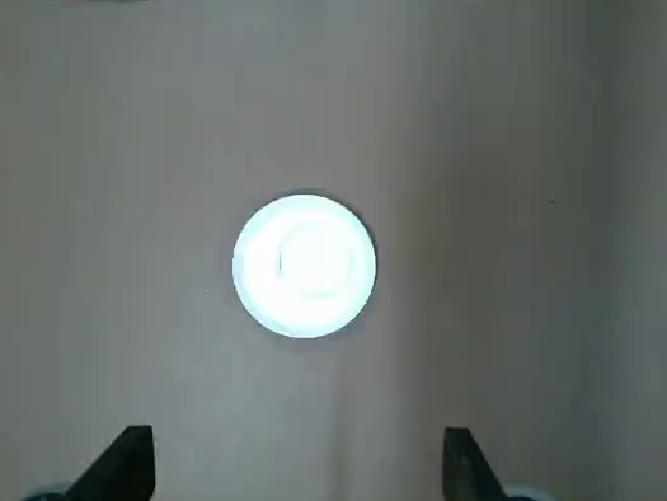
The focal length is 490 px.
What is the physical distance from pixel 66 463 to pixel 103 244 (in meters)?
0.30

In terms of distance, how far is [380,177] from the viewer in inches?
25.99

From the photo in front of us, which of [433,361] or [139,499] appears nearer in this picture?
[139,499]

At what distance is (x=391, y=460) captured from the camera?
64.2cm

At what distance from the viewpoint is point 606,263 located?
656 millimetres

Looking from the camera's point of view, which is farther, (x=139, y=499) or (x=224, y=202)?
(x=224, y=202)

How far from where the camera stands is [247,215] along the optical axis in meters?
0.66

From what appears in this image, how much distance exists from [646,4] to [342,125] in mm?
432

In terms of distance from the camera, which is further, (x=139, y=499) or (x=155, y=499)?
(x=155, y=499)

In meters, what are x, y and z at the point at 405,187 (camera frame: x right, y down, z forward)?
(0.096, -0.083, 0.660)

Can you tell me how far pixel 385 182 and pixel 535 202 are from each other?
0.659ft

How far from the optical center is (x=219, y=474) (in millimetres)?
640

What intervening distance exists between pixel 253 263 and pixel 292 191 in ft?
0.36

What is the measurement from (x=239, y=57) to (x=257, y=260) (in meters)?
0.27

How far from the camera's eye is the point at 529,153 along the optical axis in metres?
0.66

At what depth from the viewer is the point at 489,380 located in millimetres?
648

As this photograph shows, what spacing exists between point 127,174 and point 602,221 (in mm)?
636

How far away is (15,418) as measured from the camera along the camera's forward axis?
0.64 meters

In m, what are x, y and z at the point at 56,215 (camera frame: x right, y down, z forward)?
(-0.372, -0.047, 0.656)

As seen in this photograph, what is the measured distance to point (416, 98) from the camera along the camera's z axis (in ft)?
2.18

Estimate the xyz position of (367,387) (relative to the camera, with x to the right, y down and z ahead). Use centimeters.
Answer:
(4.5, 18.2, 64.7)
